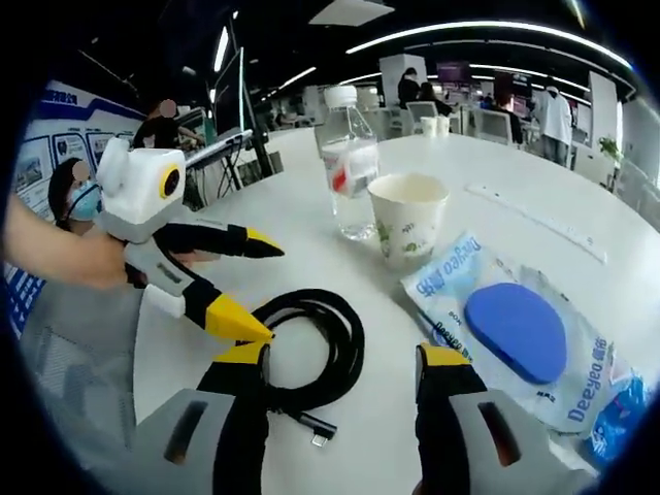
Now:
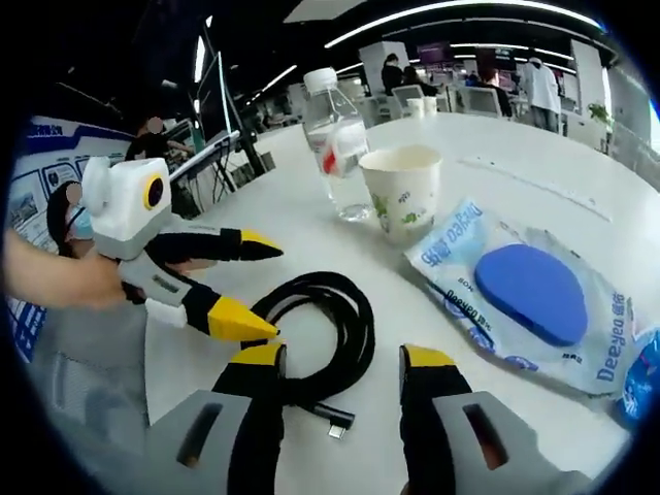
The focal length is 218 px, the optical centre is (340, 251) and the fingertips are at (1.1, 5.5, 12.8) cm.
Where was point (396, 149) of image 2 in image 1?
[405, 174]
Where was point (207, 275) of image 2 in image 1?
[210, 269]
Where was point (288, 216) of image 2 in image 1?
[291, 223]
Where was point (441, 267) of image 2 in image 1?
[434, 298]
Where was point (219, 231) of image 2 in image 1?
[226, 227]
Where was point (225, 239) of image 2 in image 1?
[231, 235]
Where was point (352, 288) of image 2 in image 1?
[346, 308]
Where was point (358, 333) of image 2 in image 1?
[348, 354]
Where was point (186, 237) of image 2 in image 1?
[193, 229]
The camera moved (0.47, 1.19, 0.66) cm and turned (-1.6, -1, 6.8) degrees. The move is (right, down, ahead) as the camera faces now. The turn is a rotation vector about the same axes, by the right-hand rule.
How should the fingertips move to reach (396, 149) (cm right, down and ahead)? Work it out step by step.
Same point in image 1: (405, 174)
Lens distortion: too large to triangulate
Estimated depth ≈ 19.2 cm
Right of the camera ≈ 5.5 cm
Down from the camera ≈ -10.0 cm
Offset = (right, down, depth) - fingertips = (5.5, -10.0, 19.2) - (1.1, 5.5, 12.8) = (4.4, -15.5, 6.4) cm
Between the fingers? no
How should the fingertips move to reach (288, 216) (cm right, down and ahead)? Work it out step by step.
Same point in image 1: (291, 223)
Lens distortion: small
Corrected for the turn = (291, 223) rotated by (1.6, 1, -6.8) degrees = (291, 223)
Disparity in y = 223 - 216 = 7 px, too small to triangulate
Estimated depth ≈ 31.6 cm
Right of the camera ≈ -7.8 cm
Down from the camera ≈ -5.3 cm
Offset = (right, down, depth) - fingertips = (-7.8, -5.3, 31.6) - (1.1, 5.5, 12.8) = (-8.9, -10.8, 18.8) cm
Between the fingers? no
